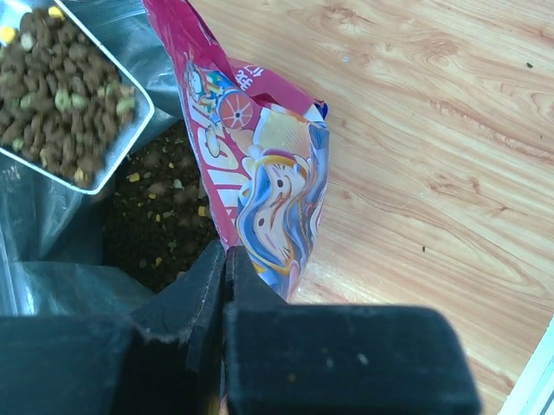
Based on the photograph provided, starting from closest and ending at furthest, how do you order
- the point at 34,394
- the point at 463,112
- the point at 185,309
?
the point at 34,394, the point at 185,309, the point at 463,112

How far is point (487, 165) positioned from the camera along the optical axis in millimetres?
435

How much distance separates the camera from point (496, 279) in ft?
1.445

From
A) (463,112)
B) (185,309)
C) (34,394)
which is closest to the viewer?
(34,394)

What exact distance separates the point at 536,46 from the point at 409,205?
216 millimetres

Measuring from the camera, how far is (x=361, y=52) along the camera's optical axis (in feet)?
1.421

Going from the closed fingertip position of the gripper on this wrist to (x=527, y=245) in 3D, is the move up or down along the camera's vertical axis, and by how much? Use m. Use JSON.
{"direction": "down", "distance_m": 0.026}

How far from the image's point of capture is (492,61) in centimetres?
42.9

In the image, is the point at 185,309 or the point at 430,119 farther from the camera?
the point at 430,119

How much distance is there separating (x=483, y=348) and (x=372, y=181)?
228 mm

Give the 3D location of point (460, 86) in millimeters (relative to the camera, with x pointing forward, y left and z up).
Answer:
(431, -203, 136)

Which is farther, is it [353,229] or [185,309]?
[353,229]

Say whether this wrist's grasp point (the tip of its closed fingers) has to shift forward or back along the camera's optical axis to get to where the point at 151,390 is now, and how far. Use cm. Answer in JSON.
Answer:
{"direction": "back", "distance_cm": 10.2}

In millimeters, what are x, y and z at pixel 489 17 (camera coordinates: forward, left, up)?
(427, -232, 209)

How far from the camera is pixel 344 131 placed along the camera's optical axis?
0.438 meters

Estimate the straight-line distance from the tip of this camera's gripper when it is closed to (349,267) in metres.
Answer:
0.320

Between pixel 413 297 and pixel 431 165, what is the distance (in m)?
0.153

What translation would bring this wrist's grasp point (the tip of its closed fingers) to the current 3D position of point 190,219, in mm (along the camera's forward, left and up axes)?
(230, 70, 5)

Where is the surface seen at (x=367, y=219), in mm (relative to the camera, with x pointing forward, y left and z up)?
(442, -103, -13)

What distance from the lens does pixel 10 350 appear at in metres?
0.030

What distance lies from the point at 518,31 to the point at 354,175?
0.762 feet

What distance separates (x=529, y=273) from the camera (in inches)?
17.28

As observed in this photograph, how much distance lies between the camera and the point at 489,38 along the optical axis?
0.428 meters

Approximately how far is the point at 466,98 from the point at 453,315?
0.245 metres

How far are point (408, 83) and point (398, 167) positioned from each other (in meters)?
0.095

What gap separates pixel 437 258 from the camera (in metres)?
0.442
